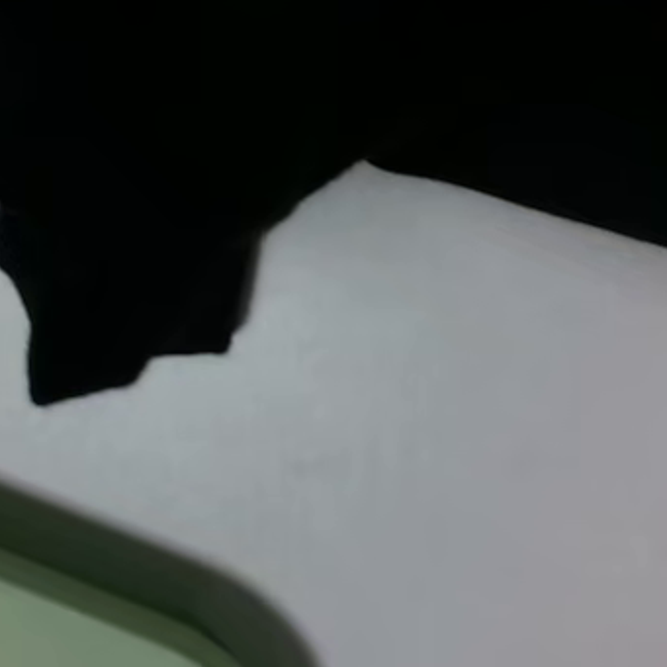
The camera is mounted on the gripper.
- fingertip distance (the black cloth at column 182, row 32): 83 mm
